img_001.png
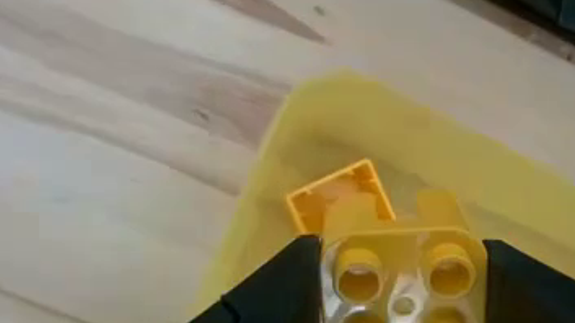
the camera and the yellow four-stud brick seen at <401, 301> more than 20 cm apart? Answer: No.
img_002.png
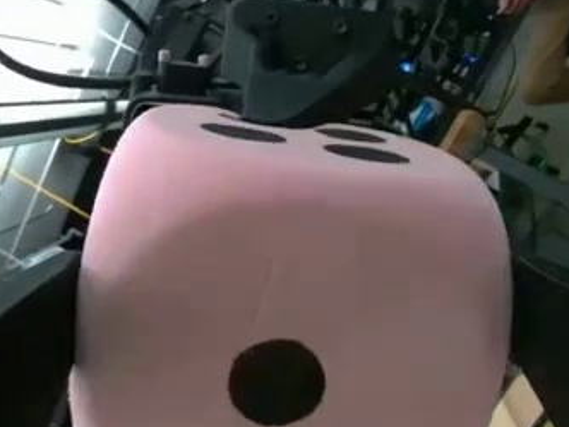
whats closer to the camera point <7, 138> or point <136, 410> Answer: Point <136, 410>.
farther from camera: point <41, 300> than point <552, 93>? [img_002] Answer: No.
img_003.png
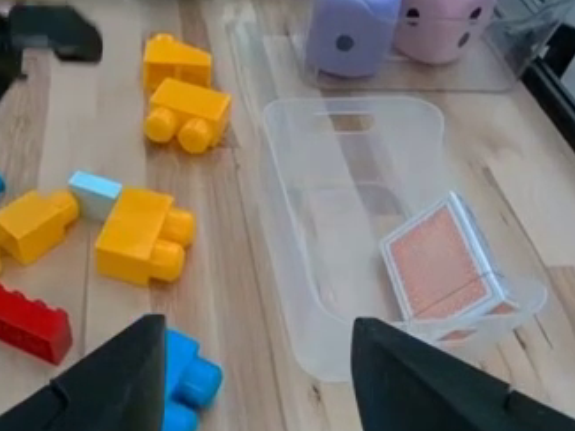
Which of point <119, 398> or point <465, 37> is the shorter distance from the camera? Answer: Point <119, 398>.
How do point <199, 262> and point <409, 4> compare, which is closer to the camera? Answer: Point <199, 262>.
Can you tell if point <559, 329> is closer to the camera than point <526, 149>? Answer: Yes.
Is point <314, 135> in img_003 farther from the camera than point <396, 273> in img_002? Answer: Yes.
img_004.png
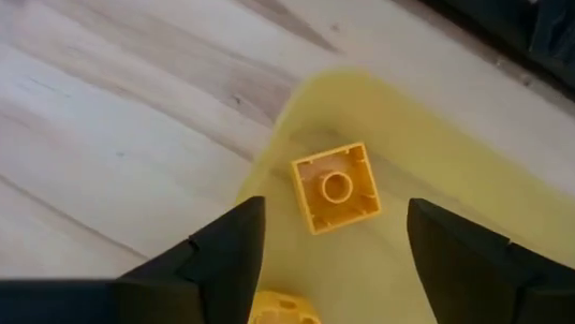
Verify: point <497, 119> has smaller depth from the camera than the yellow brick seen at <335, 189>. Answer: No.
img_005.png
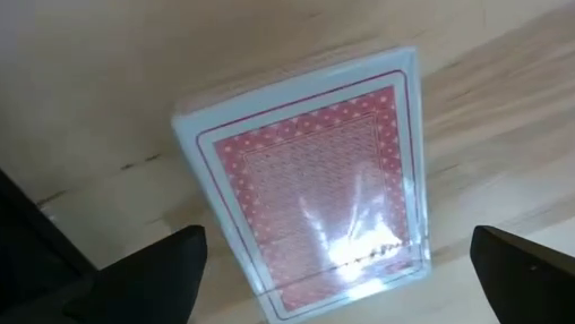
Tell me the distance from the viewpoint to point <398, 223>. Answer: 14 cm.
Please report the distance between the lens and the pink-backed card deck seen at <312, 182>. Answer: 13 cm.
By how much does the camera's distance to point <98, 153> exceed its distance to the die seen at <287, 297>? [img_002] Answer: 515 cm.
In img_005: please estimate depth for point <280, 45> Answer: 11 cm.
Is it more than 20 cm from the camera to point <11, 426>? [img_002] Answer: No.
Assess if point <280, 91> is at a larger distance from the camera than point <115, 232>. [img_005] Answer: No.
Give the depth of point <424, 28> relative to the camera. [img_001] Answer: 21 cm.
